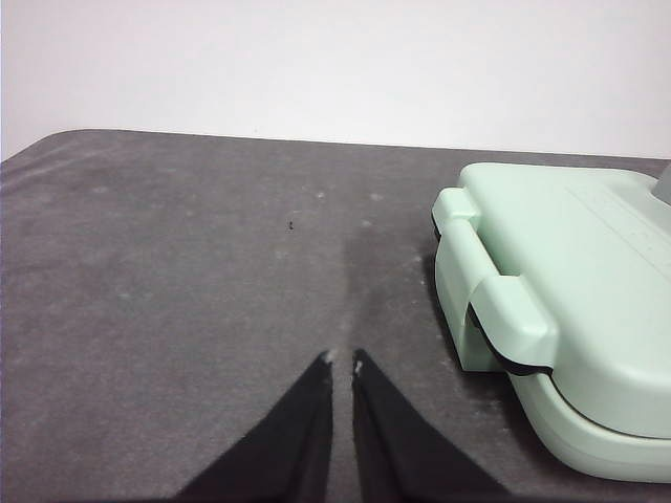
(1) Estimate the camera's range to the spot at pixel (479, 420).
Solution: 0.273 meters.
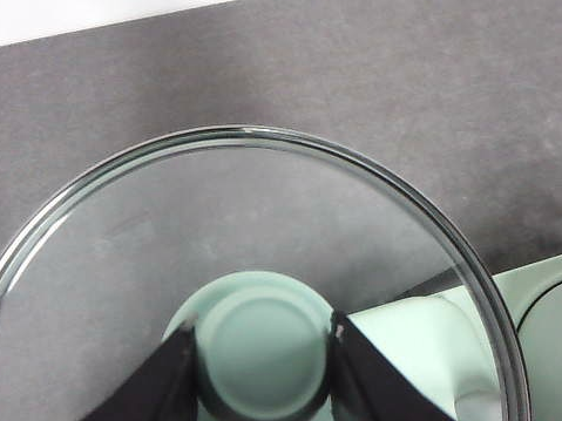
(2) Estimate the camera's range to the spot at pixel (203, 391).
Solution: 0.106 meters.
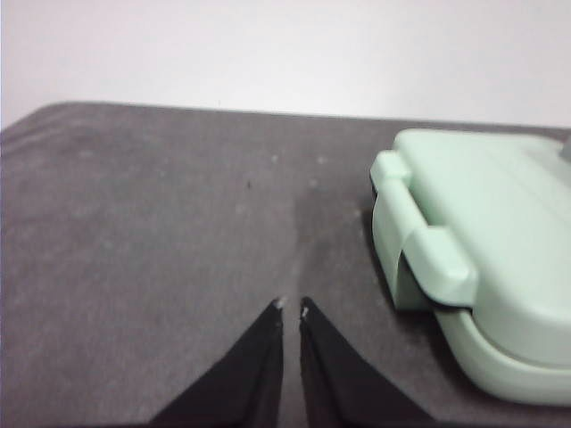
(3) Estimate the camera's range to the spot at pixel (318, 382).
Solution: 0.089 meters.
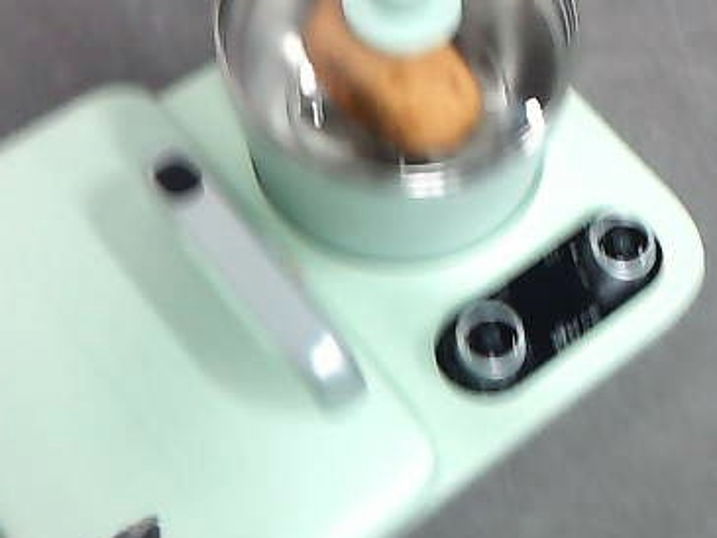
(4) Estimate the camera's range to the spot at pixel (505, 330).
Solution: 0.412 meters.
